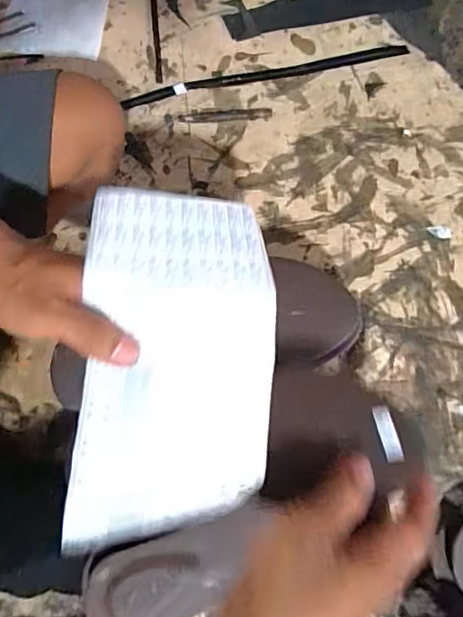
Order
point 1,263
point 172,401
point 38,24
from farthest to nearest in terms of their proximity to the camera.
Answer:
point 38,24
point 172,401
point 1,263

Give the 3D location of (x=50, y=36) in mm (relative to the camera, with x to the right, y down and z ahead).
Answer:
(-219, -325, 541)

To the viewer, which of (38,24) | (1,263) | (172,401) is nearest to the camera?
(1,263)

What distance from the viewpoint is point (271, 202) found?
0.54 m

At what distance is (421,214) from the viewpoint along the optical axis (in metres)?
0.55

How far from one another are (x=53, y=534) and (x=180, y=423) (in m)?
0.24

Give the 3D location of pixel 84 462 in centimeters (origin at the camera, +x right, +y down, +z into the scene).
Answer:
(-9.5, 8.7, 36.3)

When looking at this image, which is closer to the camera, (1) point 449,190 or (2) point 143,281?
(2) point 143,281

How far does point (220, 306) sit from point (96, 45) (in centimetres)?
39.3

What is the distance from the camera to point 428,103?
21.44 inches

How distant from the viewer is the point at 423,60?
54.6 cm

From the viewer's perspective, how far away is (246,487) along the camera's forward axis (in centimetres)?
38.3

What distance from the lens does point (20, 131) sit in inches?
15.92

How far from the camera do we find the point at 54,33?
54.2 cm

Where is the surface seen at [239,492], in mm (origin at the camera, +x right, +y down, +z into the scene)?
(3, 107, 384)

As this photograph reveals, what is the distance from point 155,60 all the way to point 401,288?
0.37m

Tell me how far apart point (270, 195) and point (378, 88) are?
0.18 metres

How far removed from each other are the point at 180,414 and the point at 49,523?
246 millimetres

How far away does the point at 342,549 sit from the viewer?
0.36 metres

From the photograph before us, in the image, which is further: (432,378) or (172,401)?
(432,378)

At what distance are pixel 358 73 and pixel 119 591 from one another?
1.764ft

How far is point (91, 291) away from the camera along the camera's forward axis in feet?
1.08
